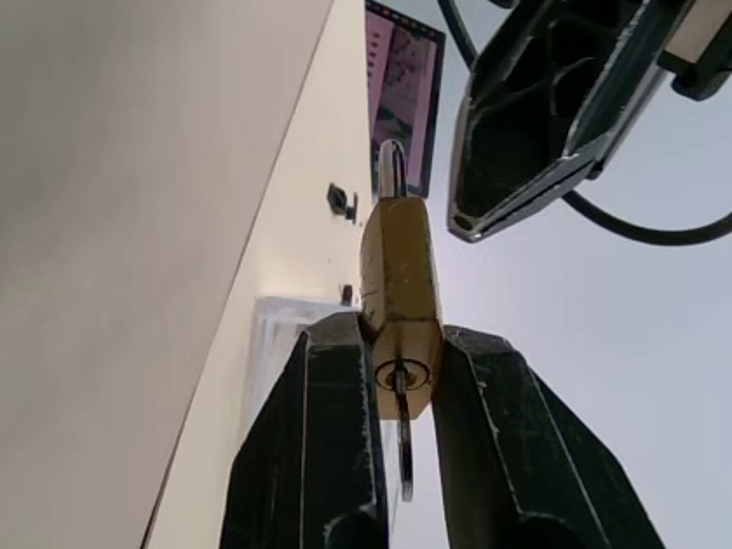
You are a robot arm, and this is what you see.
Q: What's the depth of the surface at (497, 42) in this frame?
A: 11.6 centimetres
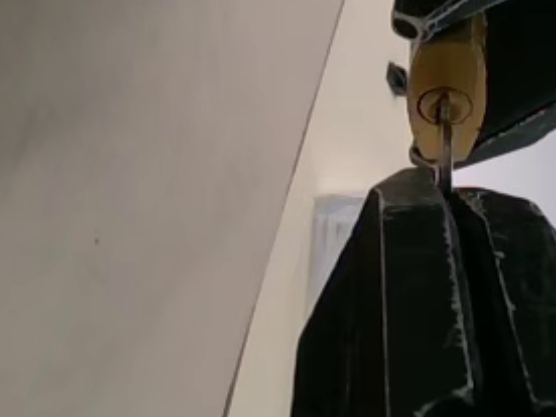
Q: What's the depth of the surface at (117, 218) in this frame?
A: 22.5 centimetres
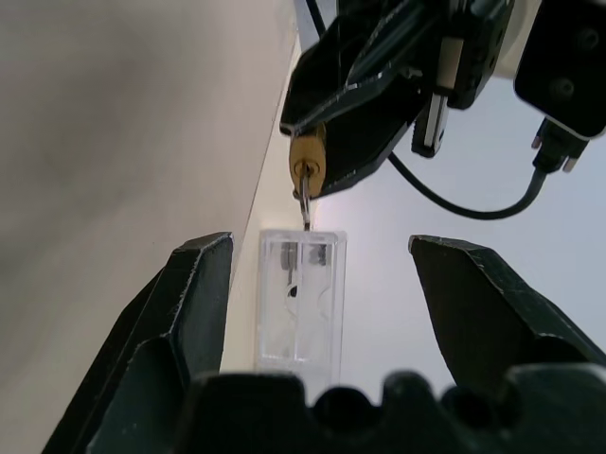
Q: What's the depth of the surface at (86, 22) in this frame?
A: 15.1 centimetres
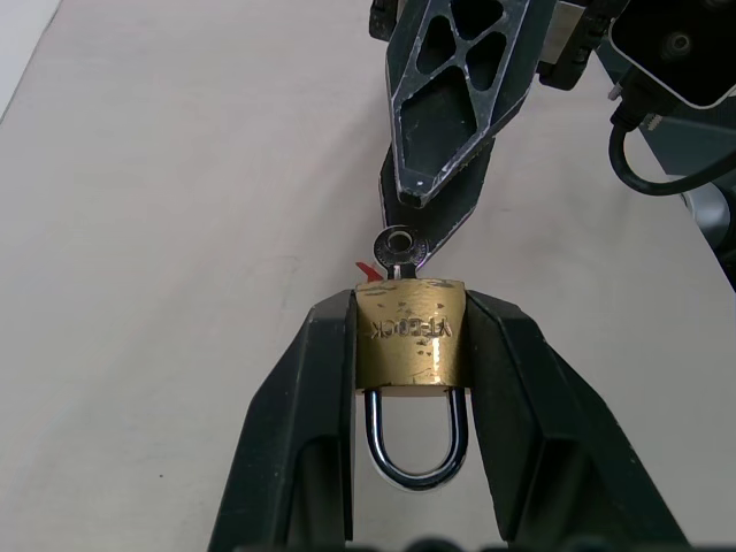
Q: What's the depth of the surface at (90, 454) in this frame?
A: 15.8 centimetres
